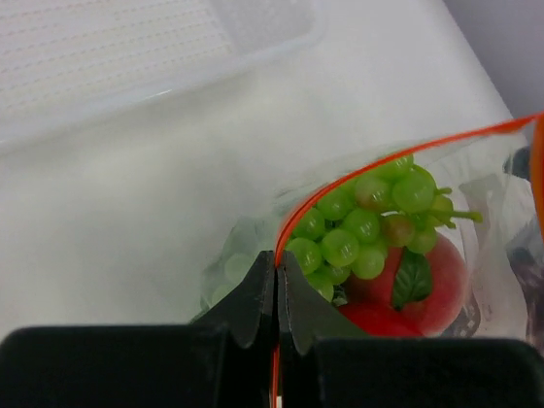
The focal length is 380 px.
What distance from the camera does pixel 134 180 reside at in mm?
344

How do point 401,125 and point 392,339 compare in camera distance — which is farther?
point 401,125

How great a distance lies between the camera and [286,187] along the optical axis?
407mm

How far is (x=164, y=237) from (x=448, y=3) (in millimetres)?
633

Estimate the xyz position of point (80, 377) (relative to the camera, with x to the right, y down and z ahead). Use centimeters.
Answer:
(-1.6, 1.4, 3.1)

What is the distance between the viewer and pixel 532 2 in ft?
1.869

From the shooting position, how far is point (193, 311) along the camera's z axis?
335 mm

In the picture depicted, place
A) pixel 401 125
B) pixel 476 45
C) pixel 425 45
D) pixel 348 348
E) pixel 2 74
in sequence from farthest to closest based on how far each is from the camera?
pixel 476 45 > pixel 425 45 > pixel 401 125 > pixel 2 74 > pixel 348 348

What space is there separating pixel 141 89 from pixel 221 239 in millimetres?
156

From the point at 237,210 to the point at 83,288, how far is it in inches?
6.00

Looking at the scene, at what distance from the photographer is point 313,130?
0.443 metres

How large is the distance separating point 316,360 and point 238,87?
1.340 ft

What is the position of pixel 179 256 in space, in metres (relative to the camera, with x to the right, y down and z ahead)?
(-0.084, 0.048, 0.342)

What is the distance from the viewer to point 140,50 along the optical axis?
37.5cm

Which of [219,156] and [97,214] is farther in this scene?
[219,156]

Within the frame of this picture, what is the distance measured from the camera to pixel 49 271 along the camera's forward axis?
297 mm

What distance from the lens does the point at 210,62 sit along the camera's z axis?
405mm

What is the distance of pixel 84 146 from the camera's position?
0.333 meters

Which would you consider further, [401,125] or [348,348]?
[401,125]

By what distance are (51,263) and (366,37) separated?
0.469 meters

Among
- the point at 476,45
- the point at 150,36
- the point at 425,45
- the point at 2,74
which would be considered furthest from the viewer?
the point at 476,45

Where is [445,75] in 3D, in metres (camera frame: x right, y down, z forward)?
(0.264, -0.196, 0.576)

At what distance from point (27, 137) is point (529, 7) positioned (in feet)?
2.268
